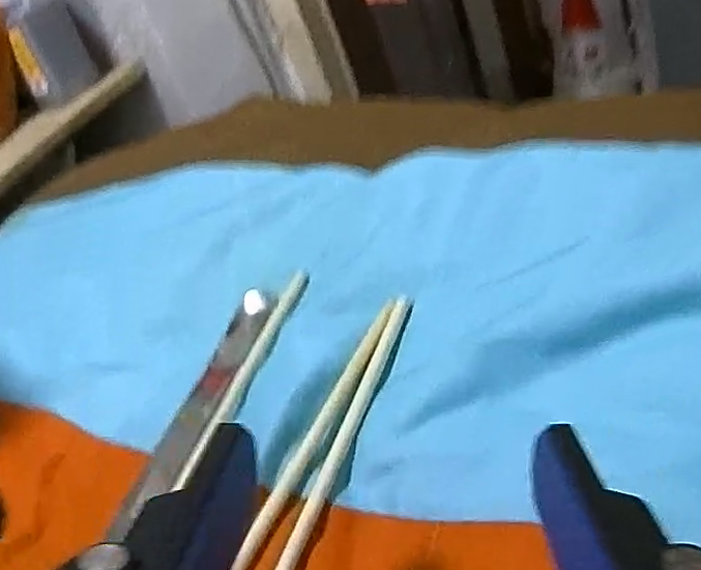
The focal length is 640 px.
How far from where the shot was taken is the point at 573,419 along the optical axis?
0.561ft

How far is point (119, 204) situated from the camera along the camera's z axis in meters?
0.341

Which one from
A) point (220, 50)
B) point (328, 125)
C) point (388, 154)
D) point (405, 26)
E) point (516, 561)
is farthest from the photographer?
point (405, 26)

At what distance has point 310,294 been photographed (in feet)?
0.802

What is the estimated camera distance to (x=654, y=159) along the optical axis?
0.673 ft

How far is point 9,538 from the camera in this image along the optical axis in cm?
20.7

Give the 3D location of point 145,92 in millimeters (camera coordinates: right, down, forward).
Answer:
(-280, -258, 807)

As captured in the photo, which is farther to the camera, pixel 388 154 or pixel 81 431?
pixel 388 154

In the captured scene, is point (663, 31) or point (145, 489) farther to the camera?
point (663, 31)

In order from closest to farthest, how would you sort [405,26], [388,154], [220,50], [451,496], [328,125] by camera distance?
[451,496], [388,154], [328,125], [220,50], [405,26]

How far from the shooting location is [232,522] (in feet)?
0.326

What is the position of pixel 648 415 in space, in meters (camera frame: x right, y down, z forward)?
(0.083, 0.037, 0.161)

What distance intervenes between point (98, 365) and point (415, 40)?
1.238 m

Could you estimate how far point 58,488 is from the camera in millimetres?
220

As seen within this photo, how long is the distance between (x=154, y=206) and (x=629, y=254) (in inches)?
9.19

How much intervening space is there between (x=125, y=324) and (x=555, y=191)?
192 millimetres

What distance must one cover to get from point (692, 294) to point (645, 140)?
8.2 cm

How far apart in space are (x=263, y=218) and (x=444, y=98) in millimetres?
1201

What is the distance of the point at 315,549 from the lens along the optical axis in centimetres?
17.3

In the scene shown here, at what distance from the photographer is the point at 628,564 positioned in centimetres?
7.3

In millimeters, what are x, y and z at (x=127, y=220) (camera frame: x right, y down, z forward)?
(-119, -34, 324)

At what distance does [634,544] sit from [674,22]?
93.0 centimetres

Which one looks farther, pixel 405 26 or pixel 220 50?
pixel 405 26
